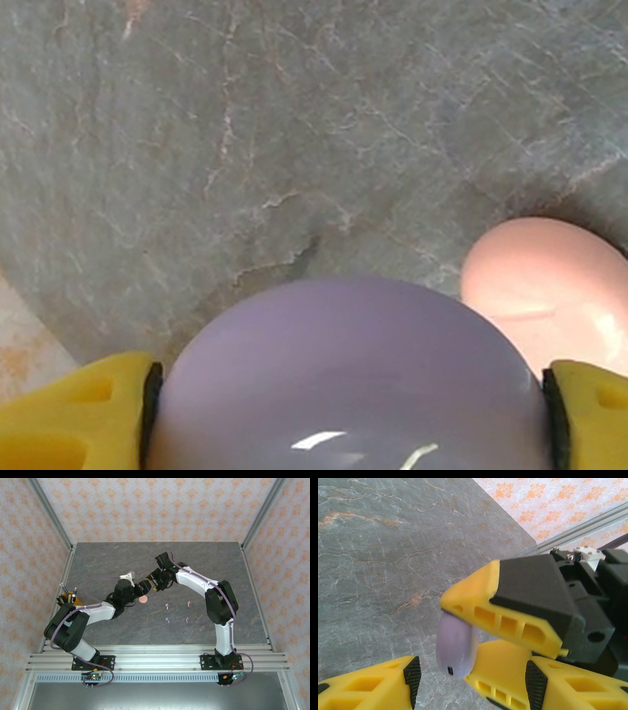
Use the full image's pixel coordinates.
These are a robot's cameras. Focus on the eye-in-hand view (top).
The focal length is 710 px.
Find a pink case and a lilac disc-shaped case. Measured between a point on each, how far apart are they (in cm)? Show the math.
Pink case: at (560, 293), depth ≈ 16.6 cm
Lilac disc-shaped case: at (349, 402), depth ≈ 6.9 cm
Offset in the image plane ≈ 4.9 cm
Depth offset = 16.6 − 6.9 = 9.7 cm
Distance = √(offset in the image plane² + depth offset²) = √(4.9² + 9.7²) = 10.9 cm
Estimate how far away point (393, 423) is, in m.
0.069
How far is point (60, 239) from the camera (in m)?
0.409
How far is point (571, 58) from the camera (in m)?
0.154
